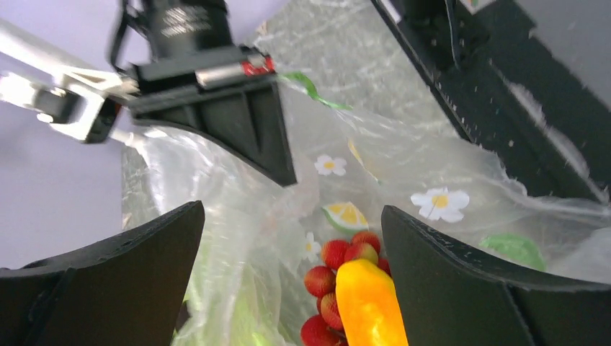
Query: Relative to where the hand is now, is the red fruit at (319,279) left or right?
Result: right
Query: Looking down the gripper's axis, how far ahead of the tips is the red fruit at (319,279) in centimetres?
Result: 5.1
